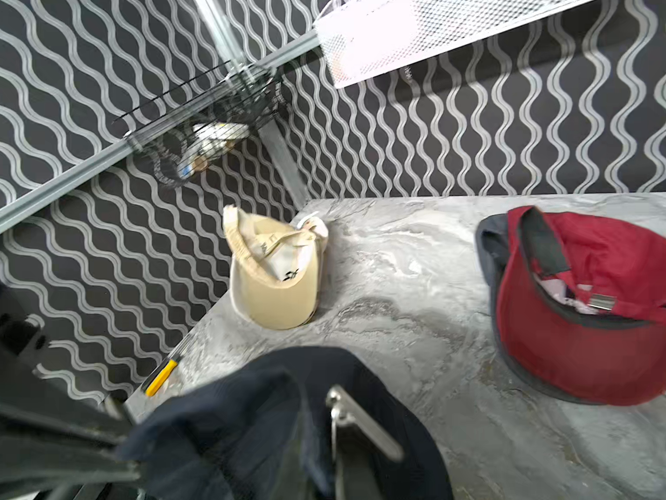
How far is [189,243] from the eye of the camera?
77.9cm

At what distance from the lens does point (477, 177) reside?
2.168ft

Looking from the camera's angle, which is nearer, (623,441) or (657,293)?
(623,441)

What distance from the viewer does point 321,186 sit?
3.229ft

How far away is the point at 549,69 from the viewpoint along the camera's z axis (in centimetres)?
48.4

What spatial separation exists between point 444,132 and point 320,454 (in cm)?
68.3

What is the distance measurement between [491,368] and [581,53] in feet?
1.514

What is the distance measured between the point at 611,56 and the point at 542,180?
7.98 inches

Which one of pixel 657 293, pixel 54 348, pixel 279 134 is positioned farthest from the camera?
pixel 279 134

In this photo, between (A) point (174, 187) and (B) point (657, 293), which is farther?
(A) point (174, 187)

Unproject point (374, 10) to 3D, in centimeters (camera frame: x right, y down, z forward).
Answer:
(6.5, -35.4, 46.6)

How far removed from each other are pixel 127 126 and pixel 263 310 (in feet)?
1.601

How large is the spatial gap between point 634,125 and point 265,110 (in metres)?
0.782

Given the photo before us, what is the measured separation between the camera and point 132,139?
2.061ft

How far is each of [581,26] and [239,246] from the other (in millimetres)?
678

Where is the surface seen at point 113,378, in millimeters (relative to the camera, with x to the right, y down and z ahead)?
(-508, 277, 671)

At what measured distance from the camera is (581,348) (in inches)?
13.69

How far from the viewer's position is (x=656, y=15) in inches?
15.60

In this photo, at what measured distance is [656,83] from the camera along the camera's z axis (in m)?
0.432

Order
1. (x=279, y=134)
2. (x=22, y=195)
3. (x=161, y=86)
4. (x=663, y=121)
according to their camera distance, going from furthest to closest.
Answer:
1. (x=279, y=134)
2. (x=161, y=86)
3. (x=22, y=195)
4. (x=663, y=121)

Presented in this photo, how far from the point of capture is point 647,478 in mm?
272

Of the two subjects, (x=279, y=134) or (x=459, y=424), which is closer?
(x=459, y=424)

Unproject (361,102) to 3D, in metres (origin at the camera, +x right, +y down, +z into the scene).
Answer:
(0.067, -0.335, 0.716)
